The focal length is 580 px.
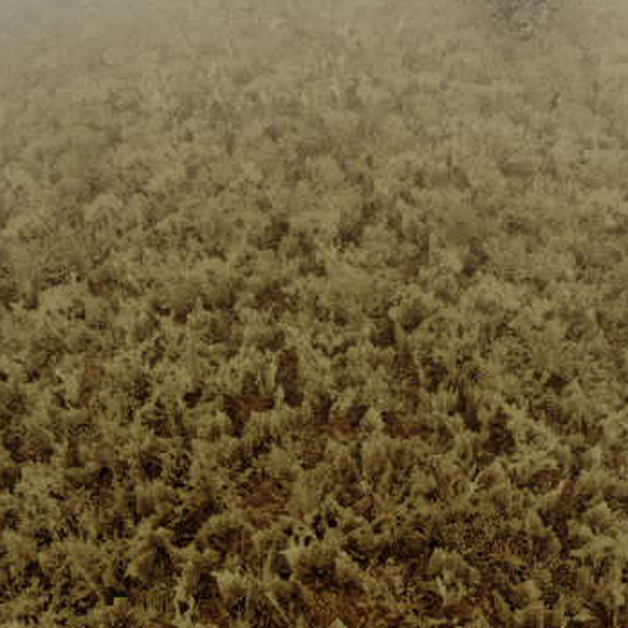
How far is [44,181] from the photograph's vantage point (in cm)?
806

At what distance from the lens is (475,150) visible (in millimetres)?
7754

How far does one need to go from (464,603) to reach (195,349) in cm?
295

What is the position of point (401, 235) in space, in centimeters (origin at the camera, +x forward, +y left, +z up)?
(716, -102, 100)

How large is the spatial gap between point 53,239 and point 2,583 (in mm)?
3649

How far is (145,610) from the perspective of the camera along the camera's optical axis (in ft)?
14.7

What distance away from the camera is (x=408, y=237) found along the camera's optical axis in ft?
23.1

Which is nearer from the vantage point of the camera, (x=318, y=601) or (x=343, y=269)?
(x=318, y=601)

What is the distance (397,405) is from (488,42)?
308 inches

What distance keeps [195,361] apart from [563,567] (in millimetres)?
3307

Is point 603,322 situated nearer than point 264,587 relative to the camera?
No

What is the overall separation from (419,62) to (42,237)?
7261 millimetres

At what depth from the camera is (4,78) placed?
35.0 ft

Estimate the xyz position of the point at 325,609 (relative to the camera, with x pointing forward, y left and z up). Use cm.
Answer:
(448, -3, -201)

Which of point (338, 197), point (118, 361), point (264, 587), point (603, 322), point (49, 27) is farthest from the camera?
point (49, 27)

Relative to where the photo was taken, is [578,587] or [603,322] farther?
[603,322]

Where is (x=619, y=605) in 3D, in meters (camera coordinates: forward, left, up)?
(4.47, -1.93, -1.83)

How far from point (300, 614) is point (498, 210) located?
4.75m

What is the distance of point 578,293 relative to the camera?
583 centimetres

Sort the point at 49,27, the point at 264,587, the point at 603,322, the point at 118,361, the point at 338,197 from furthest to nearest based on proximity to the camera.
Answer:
the point at 49,27
the point at 338,197
the point at 603,322
the point at 118,361
the point at 264,587

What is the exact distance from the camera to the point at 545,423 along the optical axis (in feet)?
17.7

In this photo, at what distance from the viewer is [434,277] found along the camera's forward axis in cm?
628

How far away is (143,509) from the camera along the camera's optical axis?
4.81m
